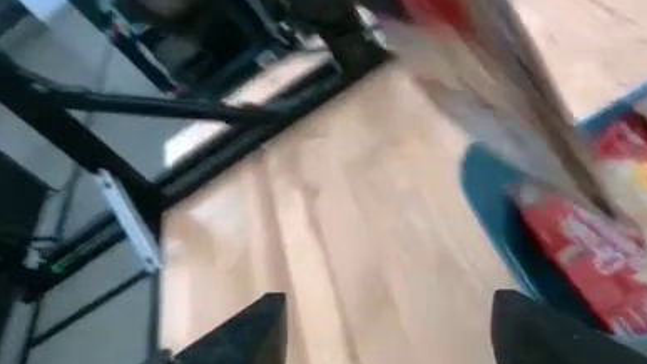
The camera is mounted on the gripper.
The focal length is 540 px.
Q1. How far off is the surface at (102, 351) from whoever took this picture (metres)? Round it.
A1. It's about 2.12 meters away.

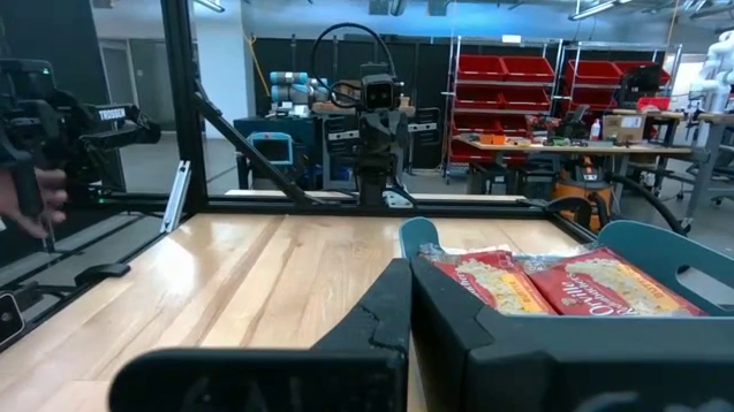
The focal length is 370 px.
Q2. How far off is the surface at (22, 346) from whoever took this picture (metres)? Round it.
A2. It's about 0.36 meters away.

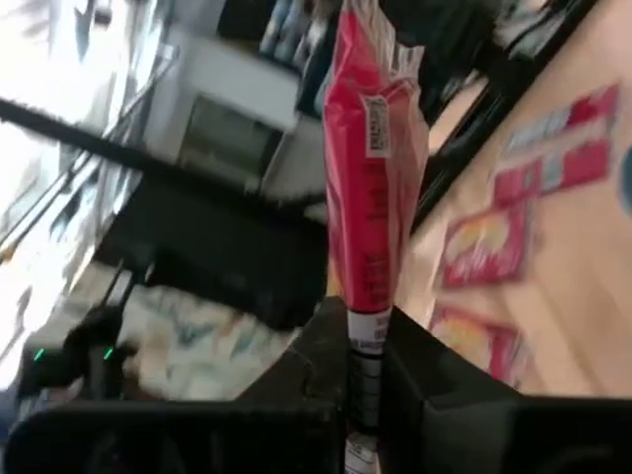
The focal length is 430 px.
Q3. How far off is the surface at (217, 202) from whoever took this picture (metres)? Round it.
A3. It's about 0.70 meters away.

